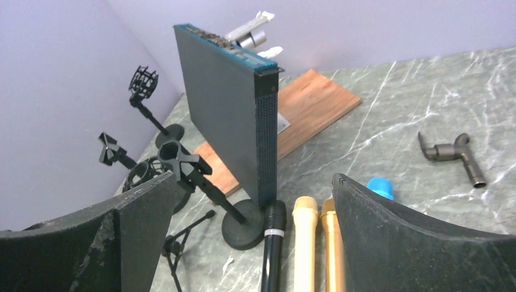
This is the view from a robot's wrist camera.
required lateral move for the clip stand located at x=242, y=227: left
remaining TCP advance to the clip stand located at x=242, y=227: 0.136 m
